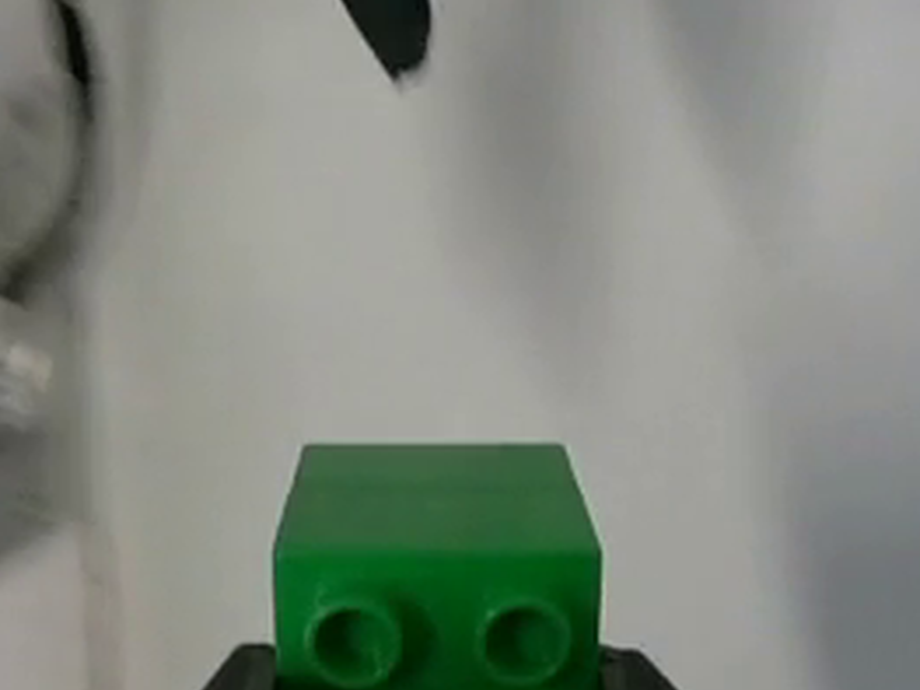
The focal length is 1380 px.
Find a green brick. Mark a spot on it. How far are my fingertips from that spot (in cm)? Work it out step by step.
Where the fingertips would meet: pixel (443, 683), depth ≈ 14.9 cm
Green brick: pixel (432, 569), depth ≈ 13.0 cm
Ahead = object depth - fingertip depth = 13.0 - 14.9 = -1.9 cm
Right of the fingertips ≈ -0.1 cm
Down from the fingertips ≈ -1.3 cm
Straight-line distance = √(ahead² + right² + down²) = √((-1.9)² + (-0.1)² + (-1.3)²) = 2.3 cm
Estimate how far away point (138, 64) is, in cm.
54.0
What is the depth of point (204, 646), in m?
0.437
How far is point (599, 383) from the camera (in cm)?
35.6
